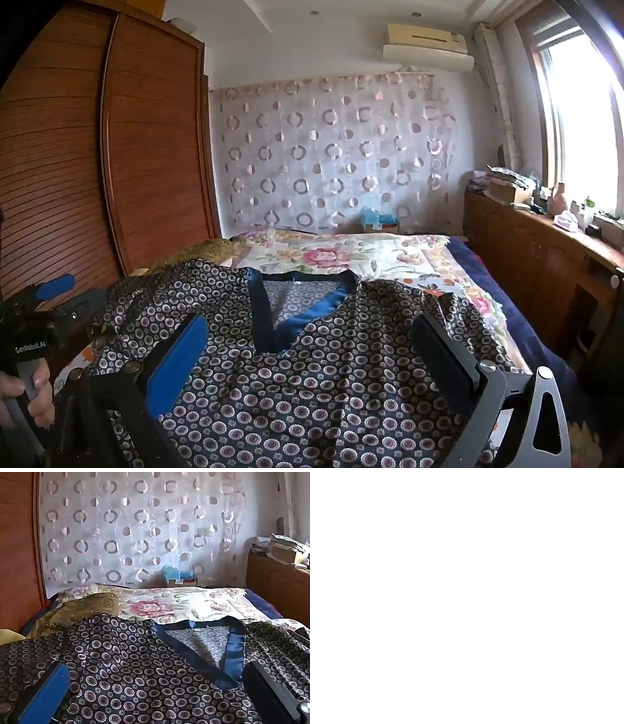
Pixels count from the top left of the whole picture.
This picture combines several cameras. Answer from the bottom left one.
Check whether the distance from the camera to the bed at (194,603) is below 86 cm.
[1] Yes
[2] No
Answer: 2
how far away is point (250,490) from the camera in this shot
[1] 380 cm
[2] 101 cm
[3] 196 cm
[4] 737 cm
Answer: 3
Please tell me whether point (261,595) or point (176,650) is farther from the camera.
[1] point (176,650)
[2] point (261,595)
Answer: 2
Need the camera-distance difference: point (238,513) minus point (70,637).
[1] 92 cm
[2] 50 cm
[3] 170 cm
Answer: 3
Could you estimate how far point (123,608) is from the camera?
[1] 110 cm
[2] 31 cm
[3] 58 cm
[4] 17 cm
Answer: 1
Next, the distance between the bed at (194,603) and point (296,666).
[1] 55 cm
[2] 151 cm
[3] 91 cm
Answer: 3
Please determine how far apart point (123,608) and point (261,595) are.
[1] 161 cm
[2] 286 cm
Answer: 1
